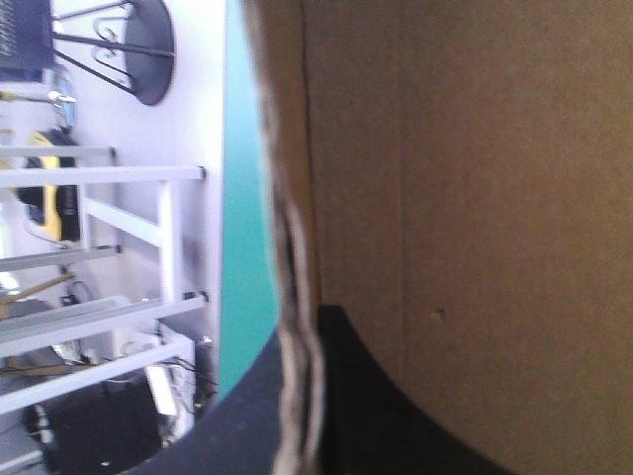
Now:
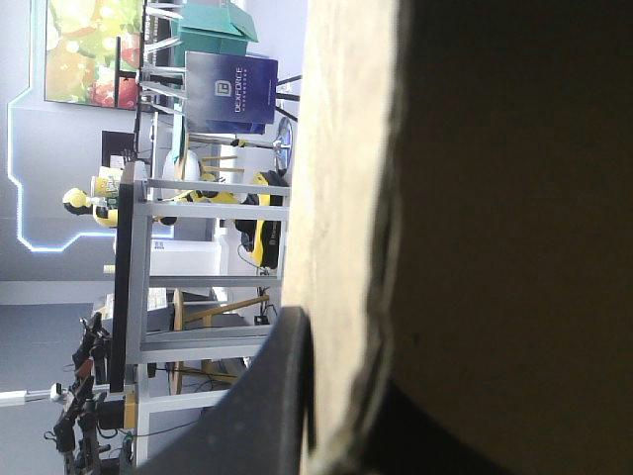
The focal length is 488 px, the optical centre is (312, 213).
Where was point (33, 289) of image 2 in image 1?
out of view
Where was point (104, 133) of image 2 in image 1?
out of view
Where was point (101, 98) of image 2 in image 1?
out of view
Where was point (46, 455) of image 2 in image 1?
out of view
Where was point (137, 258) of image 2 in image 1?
out of view
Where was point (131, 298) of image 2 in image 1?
out of view
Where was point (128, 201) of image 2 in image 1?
out of view
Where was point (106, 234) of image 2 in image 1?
out of view
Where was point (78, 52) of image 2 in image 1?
out of view
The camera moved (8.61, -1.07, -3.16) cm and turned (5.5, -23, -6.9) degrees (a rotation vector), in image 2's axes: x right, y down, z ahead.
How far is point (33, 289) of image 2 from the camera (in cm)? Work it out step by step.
Match in image 1: out of view, so can't triangulate
Depth by eye ≈ 541.8 cm
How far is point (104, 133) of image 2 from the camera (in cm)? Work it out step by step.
Match in image 1: out of view, so can't triangulate
Depth by eye ≈ 535.9 cm
